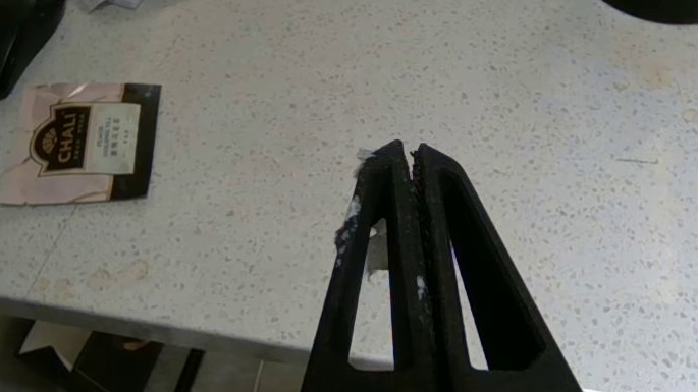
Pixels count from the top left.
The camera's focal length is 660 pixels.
Of the pair point (x=640, y=8) and point (x=525, y=227), the one farther out is point (x=640, y=8).
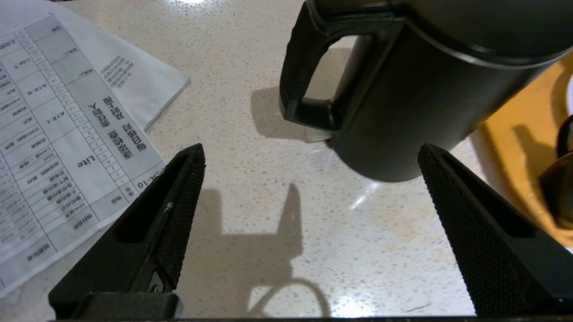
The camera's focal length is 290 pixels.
Of the pair point (x=185, y=117) and point (x=383, y=136), the one farther out is point (x=185, y=117).
